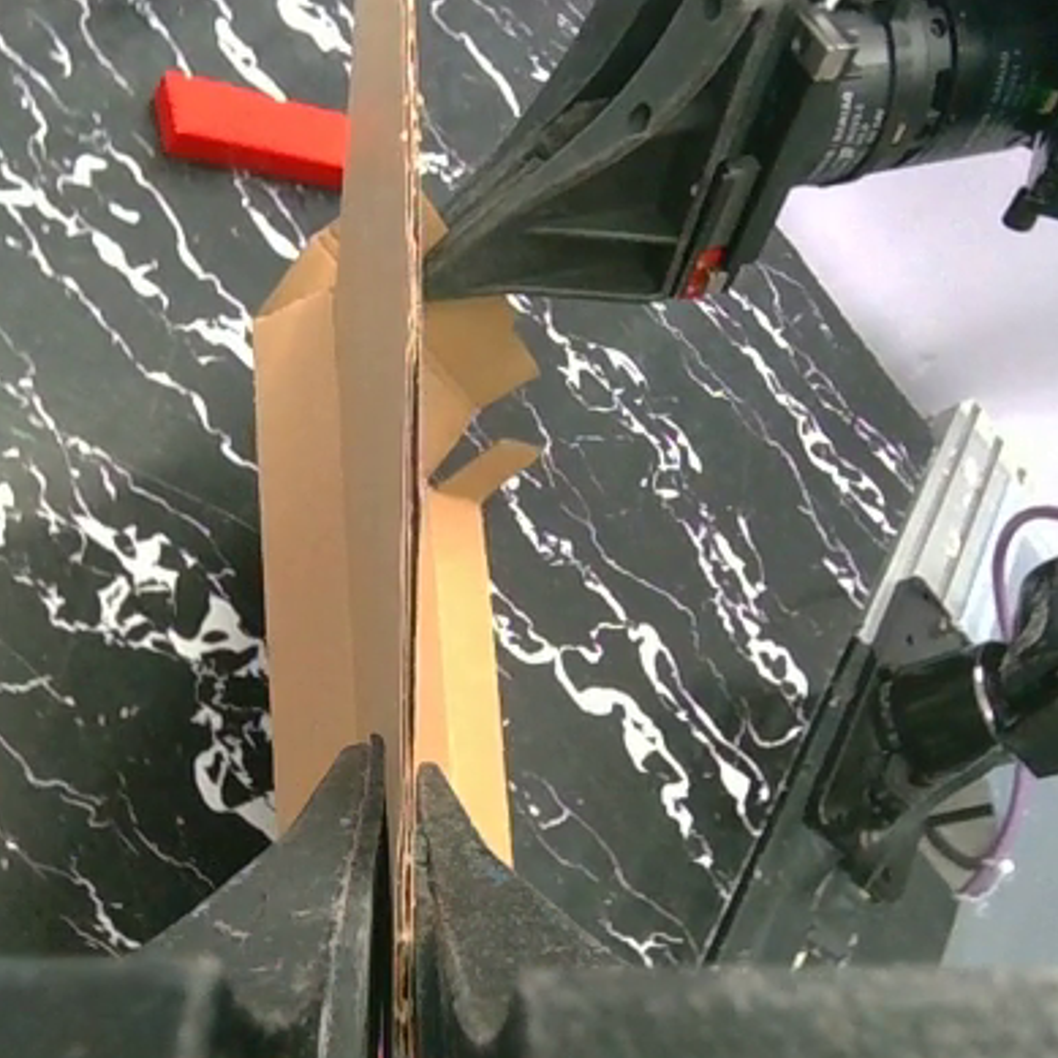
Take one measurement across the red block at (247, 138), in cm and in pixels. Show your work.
Physical size ~ 3.1 cm
Edge pixels: (242, 166), (257, 94)
Size in pixels = sqrt((257 - 242)**2 + (166 - 94)**2) = 74 px
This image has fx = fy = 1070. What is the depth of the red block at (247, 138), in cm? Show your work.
Depth = focal length * physical size / size in pixels = 1070 * 3.1 / 74 = 44.8 cm
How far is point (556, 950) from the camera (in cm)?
8.1
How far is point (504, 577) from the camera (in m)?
0.449
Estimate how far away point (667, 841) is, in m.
0.457
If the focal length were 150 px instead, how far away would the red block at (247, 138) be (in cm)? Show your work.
Depth = focal length * physical size / size in pixels = 150 * 3.1 / 74 = 6.3 cm
